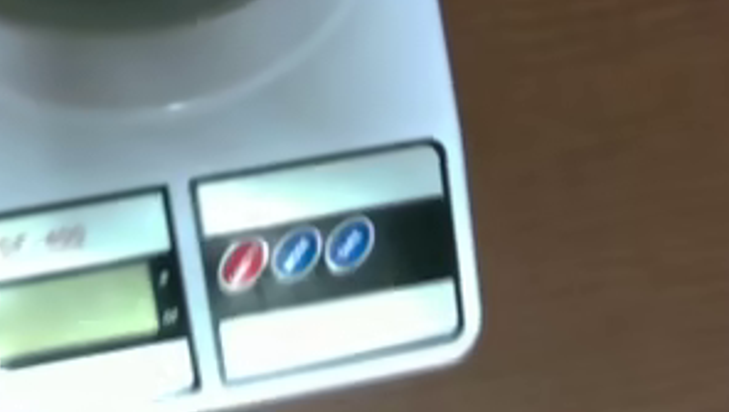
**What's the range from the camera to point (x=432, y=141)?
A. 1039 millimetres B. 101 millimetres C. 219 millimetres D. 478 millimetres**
C

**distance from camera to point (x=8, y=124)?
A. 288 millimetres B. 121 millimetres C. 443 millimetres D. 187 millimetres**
D

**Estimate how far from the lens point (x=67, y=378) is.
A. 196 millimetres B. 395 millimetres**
A

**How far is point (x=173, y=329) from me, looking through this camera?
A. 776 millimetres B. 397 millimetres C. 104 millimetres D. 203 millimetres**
D

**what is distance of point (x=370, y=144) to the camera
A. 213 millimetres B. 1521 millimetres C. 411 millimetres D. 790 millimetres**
A

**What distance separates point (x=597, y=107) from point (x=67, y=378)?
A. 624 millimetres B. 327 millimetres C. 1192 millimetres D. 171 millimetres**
D

